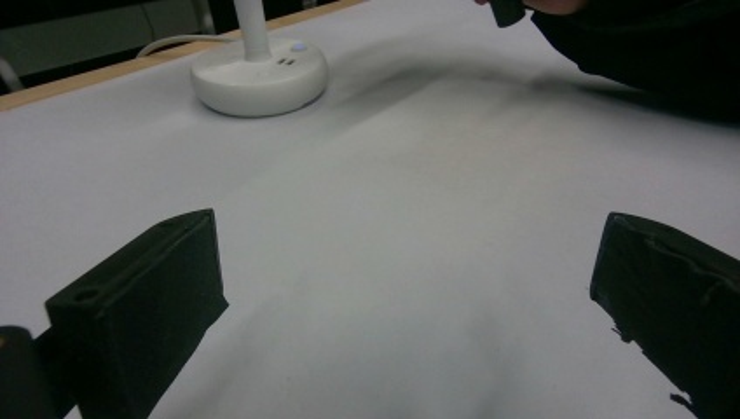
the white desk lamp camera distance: 30 cm
